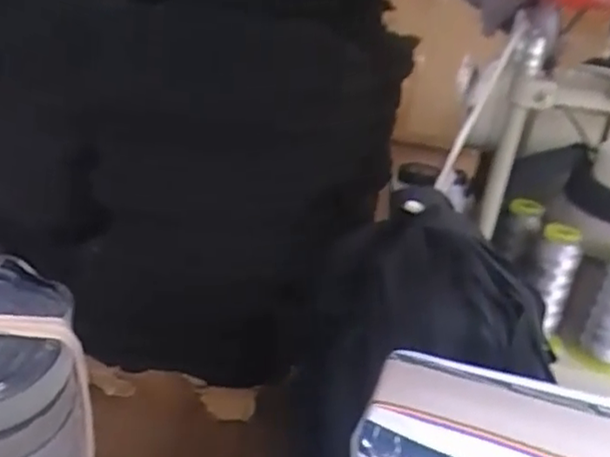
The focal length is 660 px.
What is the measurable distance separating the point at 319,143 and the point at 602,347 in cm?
32.8

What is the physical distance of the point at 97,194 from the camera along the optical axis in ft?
2.53

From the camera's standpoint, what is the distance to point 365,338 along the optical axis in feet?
1.99

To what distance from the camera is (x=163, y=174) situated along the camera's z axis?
0.71m

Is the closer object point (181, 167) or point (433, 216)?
point (433, 216)

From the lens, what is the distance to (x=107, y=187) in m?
0.76

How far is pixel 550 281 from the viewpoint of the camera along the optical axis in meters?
0.60

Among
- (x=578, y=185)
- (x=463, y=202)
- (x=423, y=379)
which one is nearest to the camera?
(x=423, y=379)

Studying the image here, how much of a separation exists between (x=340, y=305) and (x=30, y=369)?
0.857 ft

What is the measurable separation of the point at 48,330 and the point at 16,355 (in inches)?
1.46

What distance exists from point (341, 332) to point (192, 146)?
229 millimetres

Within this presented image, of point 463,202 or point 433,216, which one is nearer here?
point 433,216

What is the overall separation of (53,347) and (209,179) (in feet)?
0.84

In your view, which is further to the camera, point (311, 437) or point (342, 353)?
point (311, 437)

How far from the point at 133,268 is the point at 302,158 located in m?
0.20

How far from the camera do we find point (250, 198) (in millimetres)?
761

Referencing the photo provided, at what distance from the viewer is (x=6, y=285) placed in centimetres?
60.5

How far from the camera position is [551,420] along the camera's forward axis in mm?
373

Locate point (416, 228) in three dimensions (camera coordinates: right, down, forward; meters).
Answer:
(0.092, 0.000, 0.541)

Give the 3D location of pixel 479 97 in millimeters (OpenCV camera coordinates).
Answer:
(151, -113, 563)

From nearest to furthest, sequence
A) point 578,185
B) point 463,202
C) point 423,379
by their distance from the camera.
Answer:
point 423,379 → point 578,185 → point 463,202

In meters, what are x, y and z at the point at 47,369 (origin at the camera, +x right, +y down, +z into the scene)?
(-0.191, 0.105, 0.496)

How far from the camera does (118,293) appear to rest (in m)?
0.66
